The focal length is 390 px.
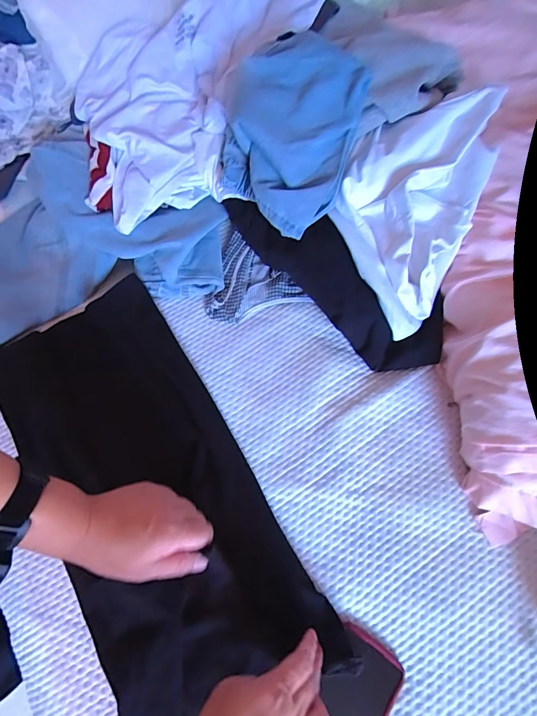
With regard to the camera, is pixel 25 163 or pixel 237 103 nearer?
pixel 237 103

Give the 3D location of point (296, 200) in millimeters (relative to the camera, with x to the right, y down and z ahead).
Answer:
(35, -198, 488)

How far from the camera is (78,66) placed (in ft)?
2.183

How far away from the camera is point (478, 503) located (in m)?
0.448

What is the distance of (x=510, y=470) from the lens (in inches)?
16.50

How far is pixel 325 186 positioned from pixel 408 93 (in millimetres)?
177

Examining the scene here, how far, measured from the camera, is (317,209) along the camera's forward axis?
0.491m

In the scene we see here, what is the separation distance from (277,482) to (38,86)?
2.524 feet

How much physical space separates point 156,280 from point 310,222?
248 mm

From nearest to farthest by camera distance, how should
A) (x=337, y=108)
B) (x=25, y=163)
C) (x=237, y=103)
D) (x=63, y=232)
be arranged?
(x=337, y=108) < (x=237, y=103) < (x=63, y=232) < (x=25, y=163)

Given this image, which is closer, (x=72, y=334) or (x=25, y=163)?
(x=72, y=334)

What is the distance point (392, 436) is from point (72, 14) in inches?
32.39

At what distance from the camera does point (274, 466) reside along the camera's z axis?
49.7 cm

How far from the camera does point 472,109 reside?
0.510m

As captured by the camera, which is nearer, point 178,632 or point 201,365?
point 178,632

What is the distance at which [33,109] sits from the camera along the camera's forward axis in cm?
67.7

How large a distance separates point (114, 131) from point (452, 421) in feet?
2.054

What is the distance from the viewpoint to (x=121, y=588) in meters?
0.432

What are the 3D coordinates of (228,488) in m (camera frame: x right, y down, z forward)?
(-0.050, 0.162, 0.482)

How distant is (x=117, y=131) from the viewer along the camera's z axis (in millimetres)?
570

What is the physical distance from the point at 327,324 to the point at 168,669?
448mm

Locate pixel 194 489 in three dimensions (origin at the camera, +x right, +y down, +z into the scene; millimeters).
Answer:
(-91, 162, 479)

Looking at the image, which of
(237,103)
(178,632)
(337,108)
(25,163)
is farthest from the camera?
(25,163)
